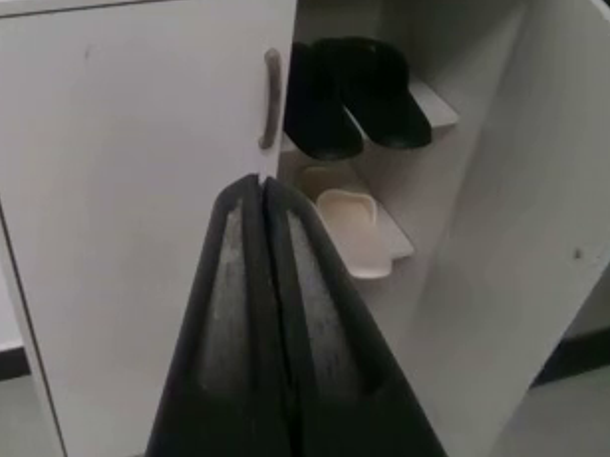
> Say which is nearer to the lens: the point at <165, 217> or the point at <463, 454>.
The point at <165, 217>
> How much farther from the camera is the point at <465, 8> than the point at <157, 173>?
16.7 cm
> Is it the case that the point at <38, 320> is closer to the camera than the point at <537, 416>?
Yes
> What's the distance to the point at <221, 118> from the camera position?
50.9 cm
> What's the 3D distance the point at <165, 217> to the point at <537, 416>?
83.0 cm
